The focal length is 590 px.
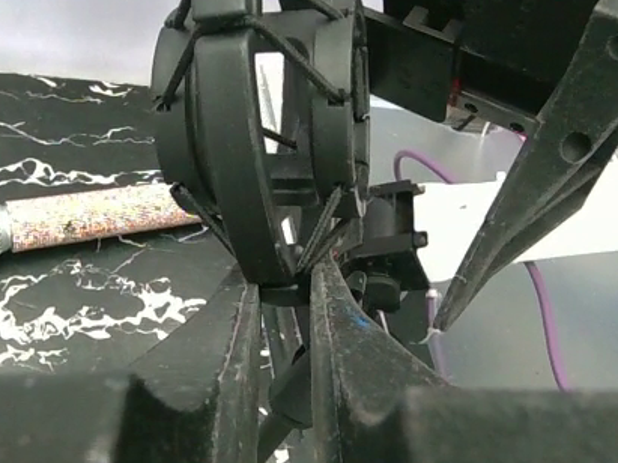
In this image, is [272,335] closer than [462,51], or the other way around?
[462,51]

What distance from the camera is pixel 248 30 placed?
106 mm

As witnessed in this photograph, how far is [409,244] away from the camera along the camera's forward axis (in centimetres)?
43.6

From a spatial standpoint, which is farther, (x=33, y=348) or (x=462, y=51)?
(x=33, y=348)

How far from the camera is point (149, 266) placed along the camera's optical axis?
1.681 ft

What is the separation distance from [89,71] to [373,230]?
1.127 feet

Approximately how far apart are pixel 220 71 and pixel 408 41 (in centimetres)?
13.3

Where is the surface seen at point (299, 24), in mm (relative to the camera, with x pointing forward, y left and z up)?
(134, 2, 48)

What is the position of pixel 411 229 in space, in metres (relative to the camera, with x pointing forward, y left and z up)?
(0.445, -0.076, 0.002)

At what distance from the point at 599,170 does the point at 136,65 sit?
20.13 inches

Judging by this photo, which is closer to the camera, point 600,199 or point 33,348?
point 600,199

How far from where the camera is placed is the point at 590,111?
0.167 metres

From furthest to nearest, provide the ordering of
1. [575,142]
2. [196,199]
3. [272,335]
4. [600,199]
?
[272,335] → [600,199] → [575,142] → [196,199]

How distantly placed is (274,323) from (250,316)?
0.439 m

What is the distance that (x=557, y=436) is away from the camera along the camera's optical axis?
33 mm

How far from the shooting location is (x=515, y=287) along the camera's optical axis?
66.9 centimetres

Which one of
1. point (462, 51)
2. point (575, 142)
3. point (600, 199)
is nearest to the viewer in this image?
point (575, 142)

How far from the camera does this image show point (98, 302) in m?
0.480

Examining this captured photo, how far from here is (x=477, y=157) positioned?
75.2 cm

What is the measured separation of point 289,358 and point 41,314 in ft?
0.688

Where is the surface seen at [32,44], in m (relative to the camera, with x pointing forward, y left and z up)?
(0.559, 0.272, 0.184)

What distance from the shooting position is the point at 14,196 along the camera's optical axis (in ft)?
1.619
